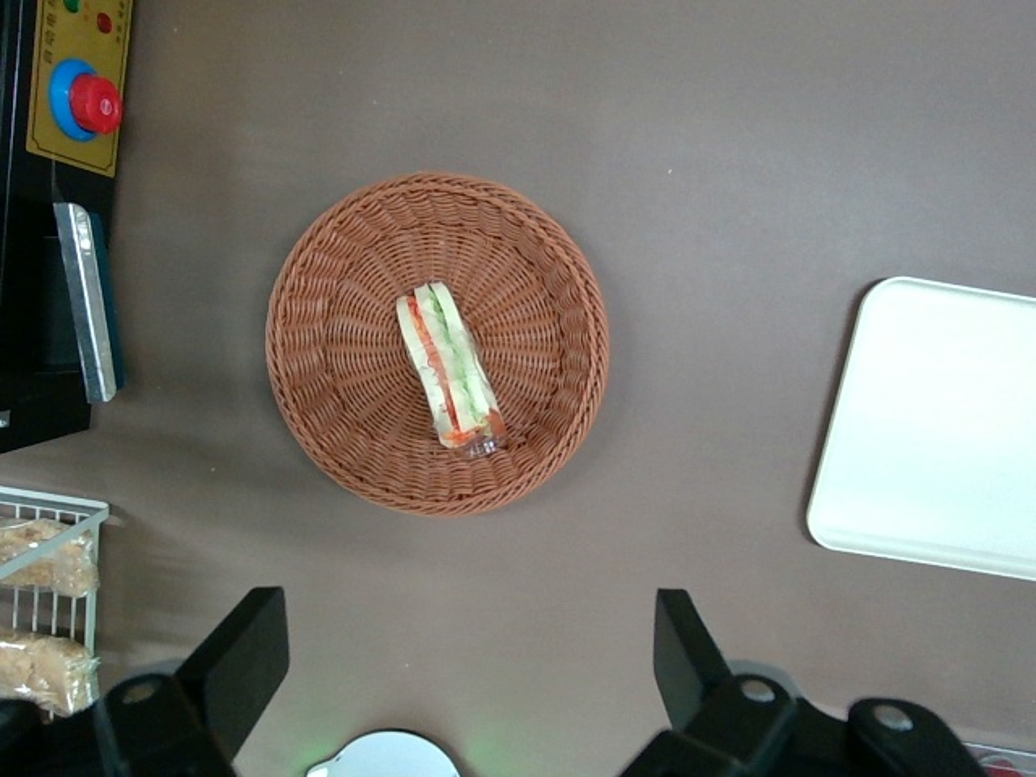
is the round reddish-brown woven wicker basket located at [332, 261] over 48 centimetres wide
no
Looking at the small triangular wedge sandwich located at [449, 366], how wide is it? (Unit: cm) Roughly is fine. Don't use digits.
five centimetres
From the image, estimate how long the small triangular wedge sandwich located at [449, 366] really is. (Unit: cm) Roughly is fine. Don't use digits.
sixteen centimetres
